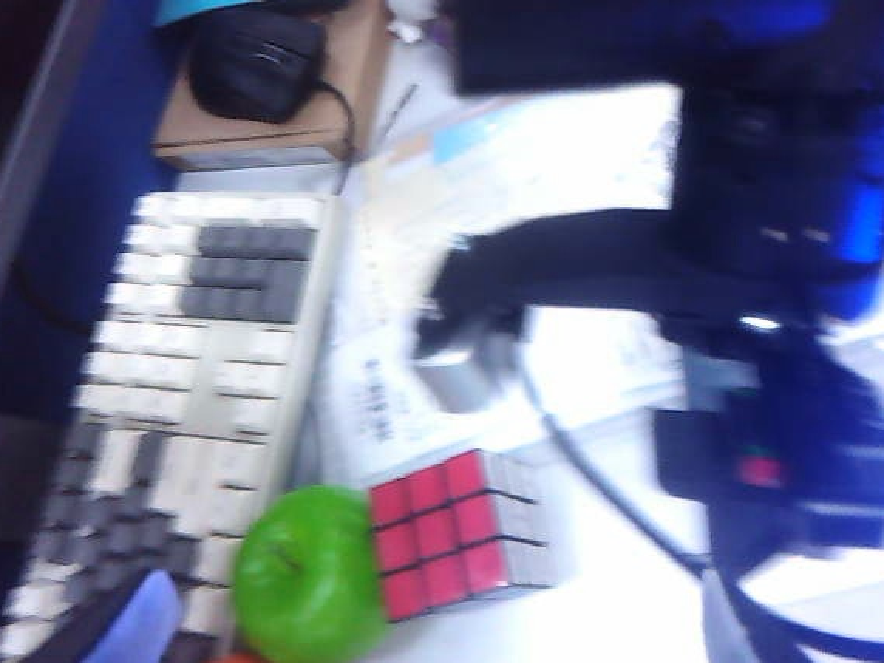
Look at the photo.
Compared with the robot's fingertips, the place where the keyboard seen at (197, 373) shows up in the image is higher.
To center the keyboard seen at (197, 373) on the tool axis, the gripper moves 16.4 centimeters to the left and 15.3 centimeters down.
